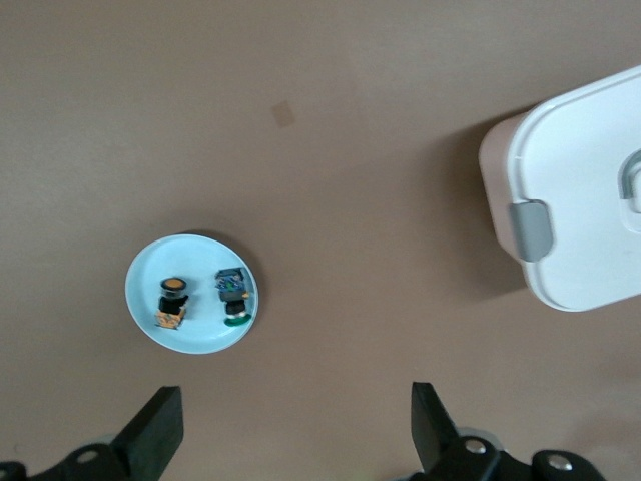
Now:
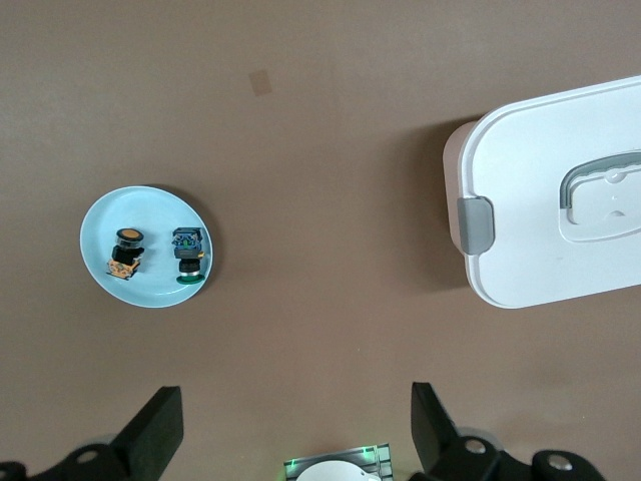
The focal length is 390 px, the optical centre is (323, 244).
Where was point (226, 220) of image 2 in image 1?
[266, 256]
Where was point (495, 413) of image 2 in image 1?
[569, 416]
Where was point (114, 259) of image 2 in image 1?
[161, 310]
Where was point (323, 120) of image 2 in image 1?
[350, 142]
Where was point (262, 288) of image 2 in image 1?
[310, 318]
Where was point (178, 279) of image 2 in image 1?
[226, 321]
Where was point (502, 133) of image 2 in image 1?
[549, 132]
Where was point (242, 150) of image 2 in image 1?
[274, 184]
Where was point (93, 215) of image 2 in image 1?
[135, 270]
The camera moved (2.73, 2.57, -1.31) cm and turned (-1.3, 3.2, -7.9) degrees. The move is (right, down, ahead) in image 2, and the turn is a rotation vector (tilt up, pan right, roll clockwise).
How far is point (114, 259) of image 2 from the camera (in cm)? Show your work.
Match in image 1: (161, 310)
Lens distortion: small
Corrected for the turn = (161, 310) rotated by (1.3, -3.2, 7.9) degrees = (128, 278)
Disparity in y = 278 - 259 = 19 px
Pixels from centre = 278 - 244 = 34 px
Depth = (focal length * move down - pixels from centre * move ahead) / disparity = (390 * 2.57 - 34 * (-1.31)) / 19 = (1002.3 - (-44.54)) / 19 = 1046.84 / 19 = 55.1 cm
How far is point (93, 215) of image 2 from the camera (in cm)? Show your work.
Match in image 1: (135, 270)
Lens distortion: small
Corrected for the turn = (135, 270) rotated by (1.3, -3.2, 7.9) degrees = (106, 233)
Disparity in y = 233 - 215 = 18 px
Pixels from centre = 233 - 244 = -11 px
Depth = (focal length * move down - pixels from centre * move ahead) / disparity = (390 * 2.57 - (-11) * (-1.31)) / 18 = (1002.3 - 14.41) / 18 = 987.89 / 18 = 54.9 cm
